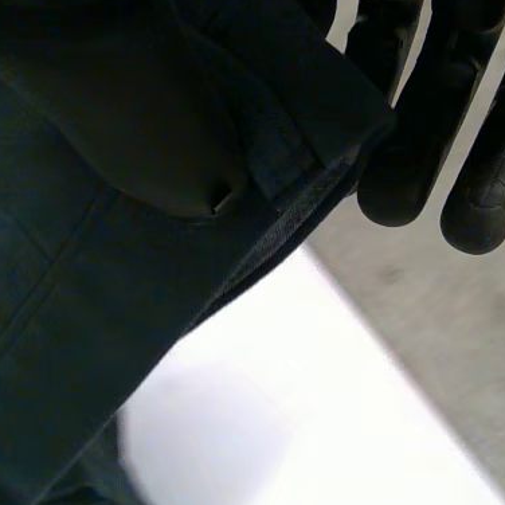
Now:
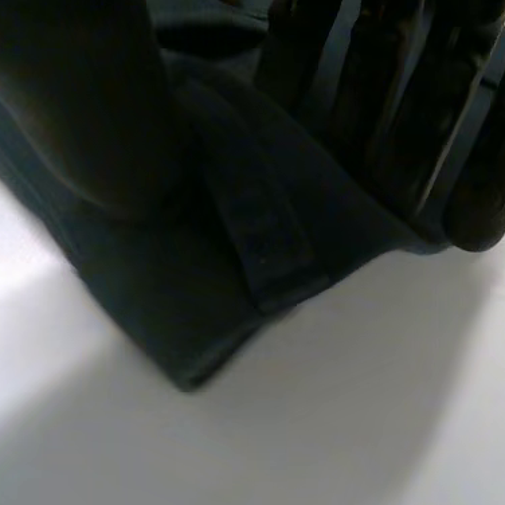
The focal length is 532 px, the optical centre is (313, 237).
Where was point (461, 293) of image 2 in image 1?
out of view
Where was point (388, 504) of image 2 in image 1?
out of view
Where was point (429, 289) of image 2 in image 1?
out of view
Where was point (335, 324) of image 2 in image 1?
out of view
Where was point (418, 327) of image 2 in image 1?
out of view
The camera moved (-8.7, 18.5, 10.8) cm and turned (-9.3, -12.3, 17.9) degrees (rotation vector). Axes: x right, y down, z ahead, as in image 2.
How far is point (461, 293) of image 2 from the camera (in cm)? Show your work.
Same point in image 1: out of view, so can't triangulate
Depth ~ 15.8 cm
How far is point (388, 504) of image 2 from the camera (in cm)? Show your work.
Same point in image 1: out of view, so can't triangulate
Depth ~ 10.5 cm
